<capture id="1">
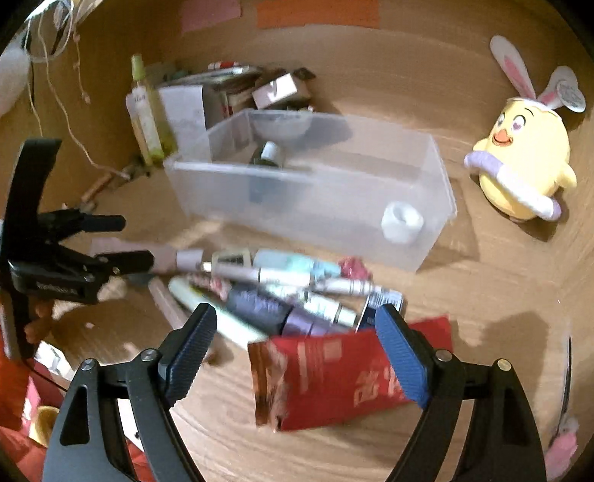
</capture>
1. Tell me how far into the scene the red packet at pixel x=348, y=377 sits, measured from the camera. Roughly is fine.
About 11 cm.
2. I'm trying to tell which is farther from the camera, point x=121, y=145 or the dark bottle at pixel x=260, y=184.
Point x=121, y=145 is deeper.
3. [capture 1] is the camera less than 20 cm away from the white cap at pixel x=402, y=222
yes
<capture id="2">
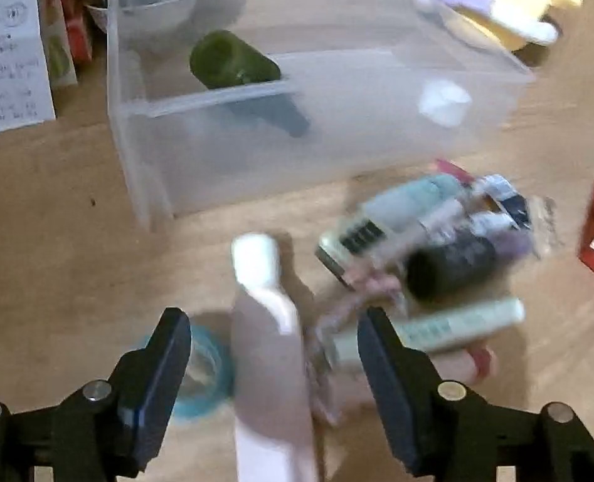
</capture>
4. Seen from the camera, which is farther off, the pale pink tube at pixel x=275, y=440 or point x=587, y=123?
Point x=587, y=123, I'd say.
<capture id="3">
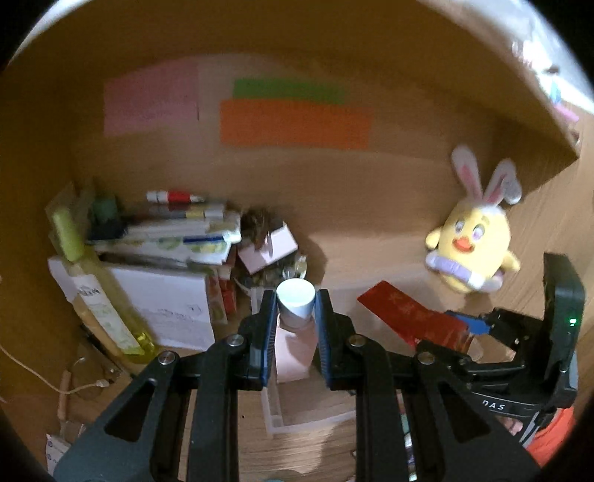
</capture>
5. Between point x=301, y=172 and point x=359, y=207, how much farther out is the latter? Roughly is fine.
Just about 5 cm.
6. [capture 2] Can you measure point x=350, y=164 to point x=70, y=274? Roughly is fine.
I'd say 17 cm.
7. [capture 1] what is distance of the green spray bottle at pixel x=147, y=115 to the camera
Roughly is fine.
Around 28 cm.
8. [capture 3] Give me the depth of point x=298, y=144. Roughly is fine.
That's 29 cm.
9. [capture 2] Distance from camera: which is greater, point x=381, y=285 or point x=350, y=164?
Point x=350, y=164 is the more distant one.
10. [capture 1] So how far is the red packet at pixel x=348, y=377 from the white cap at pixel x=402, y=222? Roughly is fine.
11 cm
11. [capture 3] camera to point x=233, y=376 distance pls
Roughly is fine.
Depth: 6 cm.
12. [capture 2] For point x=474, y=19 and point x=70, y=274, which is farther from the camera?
Point x=474, y=19 is the more distant one.
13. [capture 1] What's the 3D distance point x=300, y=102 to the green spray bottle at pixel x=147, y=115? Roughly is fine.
roughly 26 cm
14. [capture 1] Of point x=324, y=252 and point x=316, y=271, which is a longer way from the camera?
It would be point x=324, y=252.
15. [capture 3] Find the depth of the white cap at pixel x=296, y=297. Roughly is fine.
Close to 12 cm.
